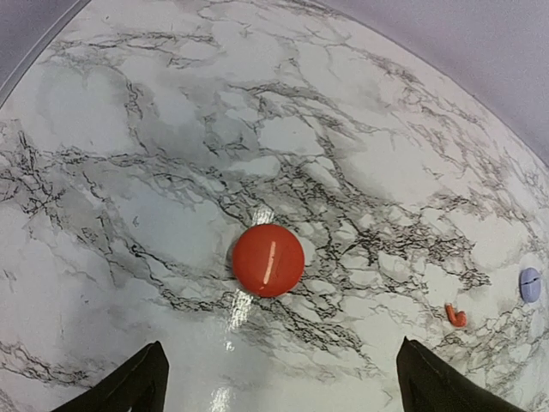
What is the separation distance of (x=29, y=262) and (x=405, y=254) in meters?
0.31

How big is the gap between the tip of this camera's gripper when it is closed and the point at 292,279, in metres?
0.10

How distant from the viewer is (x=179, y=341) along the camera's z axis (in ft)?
0.56

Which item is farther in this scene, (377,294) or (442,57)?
(442,57)

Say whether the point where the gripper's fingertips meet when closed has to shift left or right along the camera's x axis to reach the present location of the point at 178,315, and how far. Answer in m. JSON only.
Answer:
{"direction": "left", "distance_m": 0.067}

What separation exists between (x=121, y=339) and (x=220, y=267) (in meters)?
0.09

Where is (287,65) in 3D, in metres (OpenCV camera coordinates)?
(0.008, -0.149, 0.269)

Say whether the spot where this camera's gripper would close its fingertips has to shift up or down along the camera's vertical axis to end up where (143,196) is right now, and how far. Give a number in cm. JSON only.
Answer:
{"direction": "up", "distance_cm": 6.4}

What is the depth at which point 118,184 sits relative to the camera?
0.18 meters

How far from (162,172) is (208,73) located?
10.5 centimetres

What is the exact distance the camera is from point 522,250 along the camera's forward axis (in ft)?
1.08

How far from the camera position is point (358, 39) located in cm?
32.8

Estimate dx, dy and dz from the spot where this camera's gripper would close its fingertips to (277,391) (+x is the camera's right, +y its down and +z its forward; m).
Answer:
(-0.003, 0.074, 0.085)

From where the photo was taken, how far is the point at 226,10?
27.0cm

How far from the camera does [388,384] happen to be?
0.671 ft

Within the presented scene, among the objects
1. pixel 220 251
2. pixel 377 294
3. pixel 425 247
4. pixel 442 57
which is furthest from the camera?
pixel 442 57

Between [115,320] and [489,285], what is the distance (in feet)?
1.25

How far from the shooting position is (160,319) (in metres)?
0.17

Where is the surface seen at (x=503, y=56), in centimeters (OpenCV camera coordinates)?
(37.3, -25.9, 33.3)

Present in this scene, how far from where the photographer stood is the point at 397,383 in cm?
20.7

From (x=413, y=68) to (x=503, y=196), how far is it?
23.1 cm

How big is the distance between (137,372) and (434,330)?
0.851 feet

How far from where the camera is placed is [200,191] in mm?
204

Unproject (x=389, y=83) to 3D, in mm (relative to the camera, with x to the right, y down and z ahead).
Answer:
(135, -158, 316)

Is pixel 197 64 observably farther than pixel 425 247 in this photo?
No

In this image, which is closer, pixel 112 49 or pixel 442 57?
pixel 112 49

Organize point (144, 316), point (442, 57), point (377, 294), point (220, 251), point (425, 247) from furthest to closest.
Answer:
point (442, 57), point (425, 247), point (377, 294), point (220, 251), point (144, 316)
